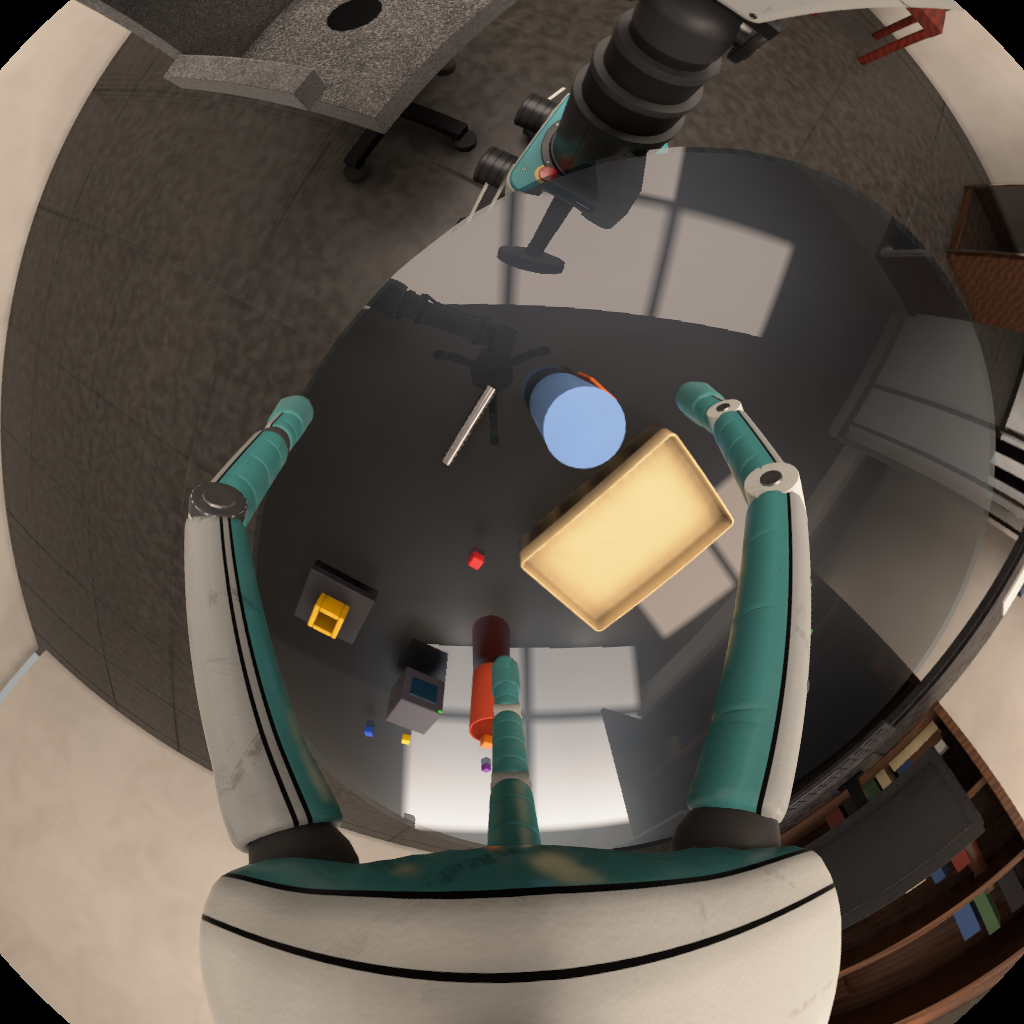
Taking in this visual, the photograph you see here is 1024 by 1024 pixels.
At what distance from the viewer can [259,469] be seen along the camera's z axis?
95 mm

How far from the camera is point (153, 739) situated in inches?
74.23

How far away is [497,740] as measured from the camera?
0.154 m

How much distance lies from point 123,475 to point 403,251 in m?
1.412

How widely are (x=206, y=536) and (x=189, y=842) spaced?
341.0 centimetres

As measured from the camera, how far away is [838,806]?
127.1 centimetres

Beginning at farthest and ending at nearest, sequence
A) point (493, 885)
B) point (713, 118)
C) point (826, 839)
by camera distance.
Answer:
point (826, 839) → point (713, 118) → point (493, 885)

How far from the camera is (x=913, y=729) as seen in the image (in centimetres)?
103.4

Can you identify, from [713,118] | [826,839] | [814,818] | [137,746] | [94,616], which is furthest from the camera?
[137,746]

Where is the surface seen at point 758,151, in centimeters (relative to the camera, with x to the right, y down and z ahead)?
(80.4, -117.5, 77.8)

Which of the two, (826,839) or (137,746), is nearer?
(826,839)

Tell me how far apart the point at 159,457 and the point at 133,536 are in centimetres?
47.3

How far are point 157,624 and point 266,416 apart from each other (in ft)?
4.445

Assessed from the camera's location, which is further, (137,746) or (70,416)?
(137,746)

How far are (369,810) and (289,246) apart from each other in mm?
3109

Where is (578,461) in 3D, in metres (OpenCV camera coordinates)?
(0.051, -0.039, 0.310)

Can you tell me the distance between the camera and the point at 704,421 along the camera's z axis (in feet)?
0.435

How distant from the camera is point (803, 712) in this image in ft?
0.144

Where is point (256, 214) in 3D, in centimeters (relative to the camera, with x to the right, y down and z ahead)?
(-76.6, -89.2, 82.1)

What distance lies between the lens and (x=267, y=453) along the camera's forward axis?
10.3 centimetres

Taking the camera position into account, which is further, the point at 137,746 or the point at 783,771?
the point at 137,746

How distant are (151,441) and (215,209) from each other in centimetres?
85.1

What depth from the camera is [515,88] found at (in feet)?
2.349
